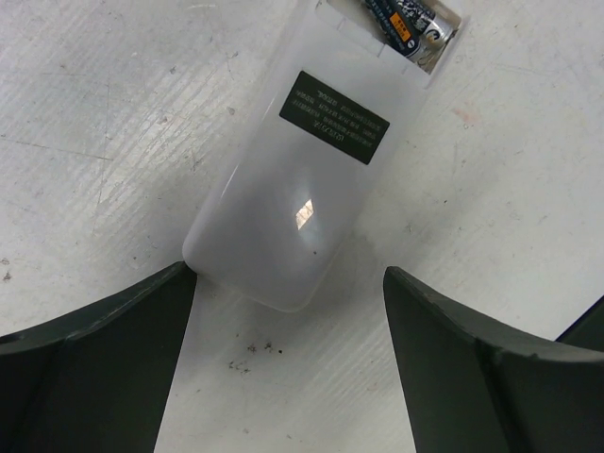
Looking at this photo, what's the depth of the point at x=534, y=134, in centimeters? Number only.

16.3

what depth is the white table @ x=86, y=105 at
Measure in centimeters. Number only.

13.3

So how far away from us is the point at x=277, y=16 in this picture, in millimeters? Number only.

135

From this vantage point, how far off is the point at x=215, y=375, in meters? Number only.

0.167

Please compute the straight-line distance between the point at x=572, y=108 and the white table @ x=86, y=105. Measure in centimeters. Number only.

20.0

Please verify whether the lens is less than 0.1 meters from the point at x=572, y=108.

No.

